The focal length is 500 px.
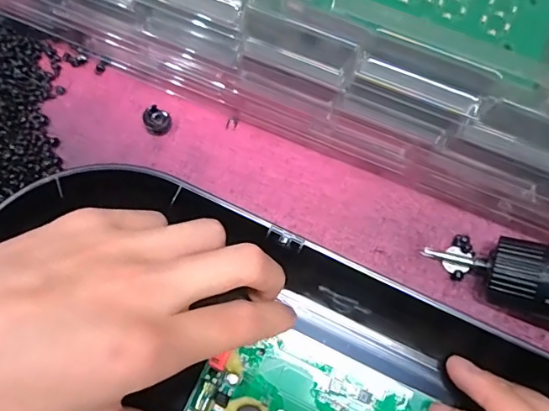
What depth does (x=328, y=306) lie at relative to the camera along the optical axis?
247 millimetres

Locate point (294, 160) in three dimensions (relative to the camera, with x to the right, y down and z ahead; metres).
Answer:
(0.010, -0.025, 0.269)

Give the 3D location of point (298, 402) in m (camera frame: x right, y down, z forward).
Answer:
(0.010, 0.090, 0.230)

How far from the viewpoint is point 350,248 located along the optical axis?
0.259 meters

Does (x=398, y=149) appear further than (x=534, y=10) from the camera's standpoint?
Yes

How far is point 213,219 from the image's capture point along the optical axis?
0.219 metres

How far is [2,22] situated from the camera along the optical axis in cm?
27.0

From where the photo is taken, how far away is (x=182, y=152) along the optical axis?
26.7cm

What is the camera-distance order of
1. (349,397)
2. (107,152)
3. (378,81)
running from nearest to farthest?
(378,81), (349,397), (107,152)

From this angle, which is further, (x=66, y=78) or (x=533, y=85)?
(x=66, y=78)

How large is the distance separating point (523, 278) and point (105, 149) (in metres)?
0.216

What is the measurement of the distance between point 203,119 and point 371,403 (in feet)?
0.546

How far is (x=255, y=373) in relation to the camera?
9.14 inches

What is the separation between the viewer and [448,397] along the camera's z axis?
0.239 m

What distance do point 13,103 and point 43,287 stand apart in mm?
133

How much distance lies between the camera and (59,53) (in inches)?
10.83

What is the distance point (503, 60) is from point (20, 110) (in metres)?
0.238

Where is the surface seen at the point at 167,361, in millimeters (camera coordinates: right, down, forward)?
(-40, 58, 182)

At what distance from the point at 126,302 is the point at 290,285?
3.57 inches

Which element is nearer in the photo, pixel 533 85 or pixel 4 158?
pixel 533 85

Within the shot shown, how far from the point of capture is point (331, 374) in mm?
235

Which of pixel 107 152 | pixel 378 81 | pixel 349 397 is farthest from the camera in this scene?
pixel 107 152

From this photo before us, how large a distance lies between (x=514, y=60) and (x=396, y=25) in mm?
50
